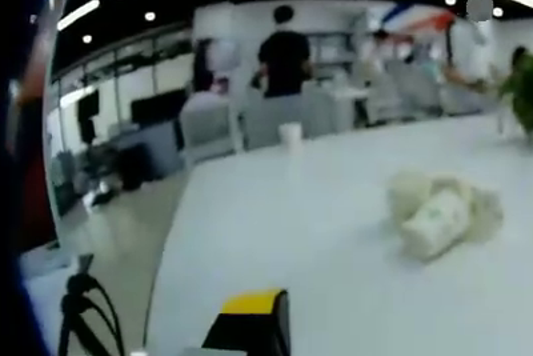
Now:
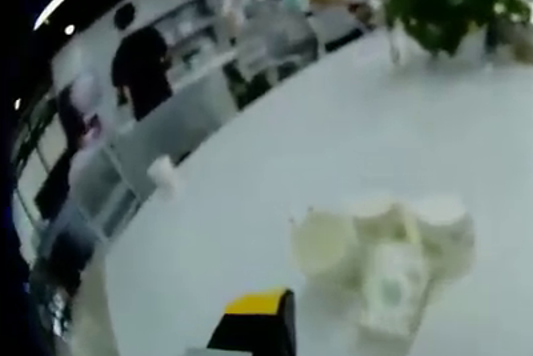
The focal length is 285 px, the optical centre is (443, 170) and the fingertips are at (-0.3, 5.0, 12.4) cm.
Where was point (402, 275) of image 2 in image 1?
[447, 210]
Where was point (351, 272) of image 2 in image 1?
[412, 209]
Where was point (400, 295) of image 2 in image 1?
[441, 218]
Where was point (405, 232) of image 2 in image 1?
[460, 191]
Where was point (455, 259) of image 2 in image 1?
[484, 224]
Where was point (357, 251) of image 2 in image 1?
[424, 196]
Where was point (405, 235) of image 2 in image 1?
[460, 192]
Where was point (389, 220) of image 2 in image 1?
[453, 183]
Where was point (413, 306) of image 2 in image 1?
[447, 236]
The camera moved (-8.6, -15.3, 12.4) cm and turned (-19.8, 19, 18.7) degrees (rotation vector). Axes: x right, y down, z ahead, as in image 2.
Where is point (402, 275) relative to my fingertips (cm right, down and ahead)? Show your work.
Same point in image 1: (447, 210)
Lens distortion: small
With the camera's turn undone = (447, 210) rotated by (19.8, -19, -18.7) degrees = (346, 124)
Shift in y = 124 - 275 = -151 px
Pixels from centre = 124 - 170 = -46 px
Depth = (focal length * move down - pixels from centre * move ahead) / shift = (285 * (-15.3) - (-46) * 12.4) / (-151) = (-4360.5 - (-570.4)) / (-151) = -3790.1 / (-151) = 25.1 cm
Right of the camera: about -3.8 cm
Down from the camera: about 9.8 cm
From the fingertips = (right, down, depth) - fingertips = (-3.8, 9.8, 25.1) - (-0.3, 5.0, 12.4) = (-3.5, 4.8, 12.7) cm
Is that point where the fingertips would close? no
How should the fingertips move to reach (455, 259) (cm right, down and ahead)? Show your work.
Same point in image 1: (484, 224)
Lens distortion: small
With the camera's turn undone = (484, 224) rotated by (19.8, -19, -18.7) degrees = (388, 125)
Shift in y = 125 - 259 = -134 px
Pixels from centre = 125 - 170 = -45 px
Depth = (focal length * move down - pixels from centre * move ahead) / shift = (285 * (-15.3) - (-45) * 12.4) / (-134) = (-4360.5 - (-558)) / (-134) = -3802.5 / (-134) = 28.4 cm
Right of the camera: about 1.2 cm
Down from the camera: about 9.1 cm
From the fingertips = (right, down, depth) - fingertips = (1.2, 9.1, 28.4) - (-0.3, 5.0, 12.4) = (1.5, 4.1, 16.0) cm
Is that point where the fingertips would close? no
